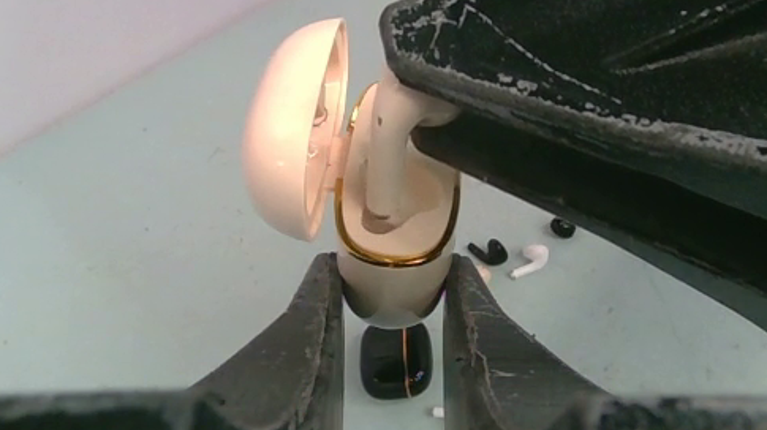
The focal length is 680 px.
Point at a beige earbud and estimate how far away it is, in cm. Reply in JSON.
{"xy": [385, 144], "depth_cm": 11.5}
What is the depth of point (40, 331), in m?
0.490
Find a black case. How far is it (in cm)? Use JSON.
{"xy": [396, 359], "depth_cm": 40.8}
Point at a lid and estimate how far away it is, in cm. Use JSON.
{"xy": [298, 130], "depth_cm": 11.3}
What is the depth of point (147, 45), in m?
0.723
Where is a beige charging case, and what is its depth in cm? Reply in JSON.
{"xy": [396, 264], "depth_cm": 11.7}
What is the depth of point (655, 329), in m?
0.428
